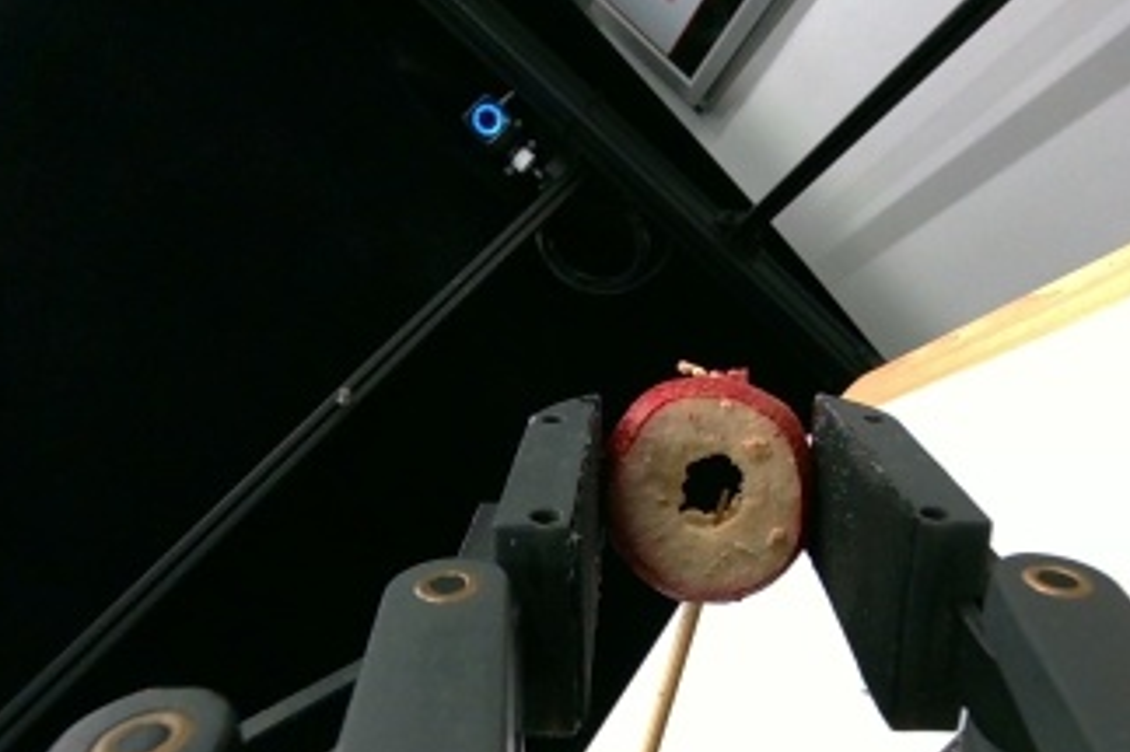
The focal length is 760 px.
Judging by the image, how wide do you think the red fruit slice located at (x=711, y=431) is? 0.024 metres
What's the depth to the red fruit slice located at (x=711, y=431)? Around 0.092 metres.
